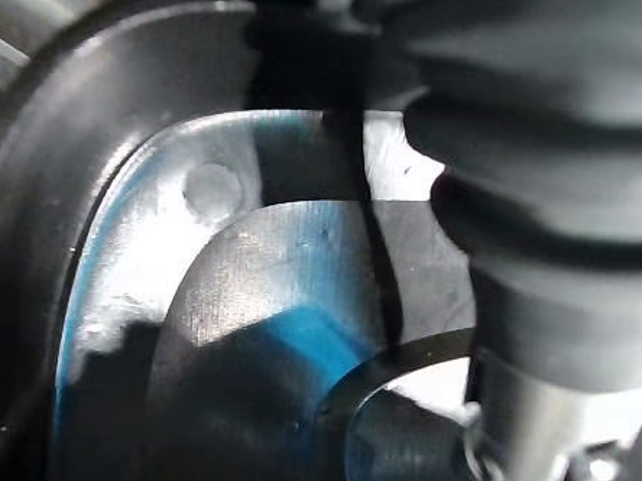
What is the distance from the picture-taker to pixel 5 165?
0.072 meters

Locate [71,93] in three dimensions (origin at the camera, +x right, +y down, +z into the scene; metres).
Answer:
(-0.045, -0.027, 0.083)

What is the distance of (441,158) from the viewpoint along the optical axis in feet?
0.228

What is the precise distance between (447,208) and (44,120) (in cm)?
7.1

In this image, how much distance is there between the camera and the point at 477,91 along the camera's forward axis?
85 mm

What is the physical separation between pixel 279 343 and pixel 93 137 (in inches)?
3.01

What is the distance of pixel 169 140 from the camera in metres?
0.110

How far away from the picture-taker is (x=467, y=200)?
0.226 feet

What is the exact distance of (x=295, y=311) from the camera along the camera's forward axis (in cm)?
13.7

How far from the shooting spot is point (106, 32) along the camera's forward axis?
0.266 feet

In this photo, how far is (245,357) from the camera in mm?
135

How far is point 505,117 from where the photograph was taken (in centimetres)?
8.9

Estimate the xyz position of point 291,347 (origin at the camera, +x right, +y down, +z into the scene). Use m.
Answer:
(-0.009, 0.034, 0.137)

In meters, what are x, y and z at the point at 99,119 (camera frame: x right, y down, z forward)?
(-0.046, -0.025, 0.094)
